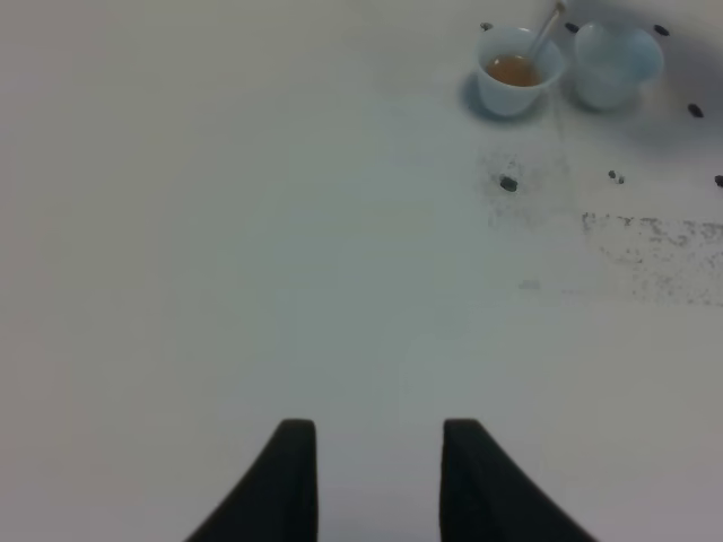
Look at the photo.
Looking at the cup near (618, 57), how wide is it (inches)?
2.2 inches.
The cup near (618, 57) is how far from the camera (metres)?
0.473 metres.
